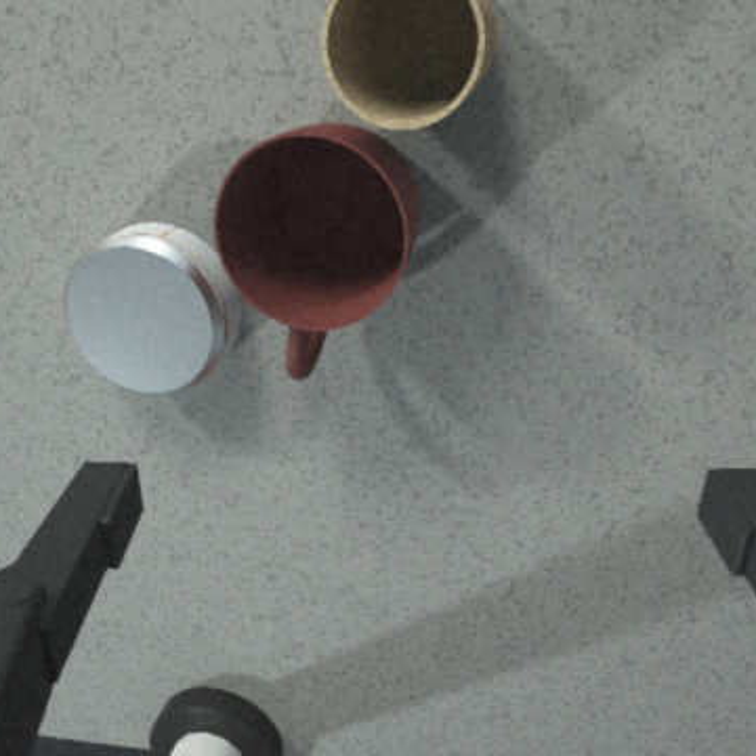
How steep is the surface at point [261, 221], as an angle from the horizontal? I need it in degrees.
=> 83 degrees
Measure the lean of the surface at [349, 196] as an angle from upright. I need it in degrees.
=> 90 degrees
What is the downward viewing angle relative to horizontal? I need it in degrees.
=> 64 degrees
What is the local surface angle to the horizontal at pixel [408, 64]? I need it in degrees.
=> 0 degrees
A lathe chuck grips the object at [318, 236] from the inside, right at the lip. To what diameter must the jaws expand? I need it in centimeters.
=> 7.8 cm
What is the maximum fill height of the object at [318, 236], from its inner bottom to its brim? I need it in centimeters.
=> 6.6 cm
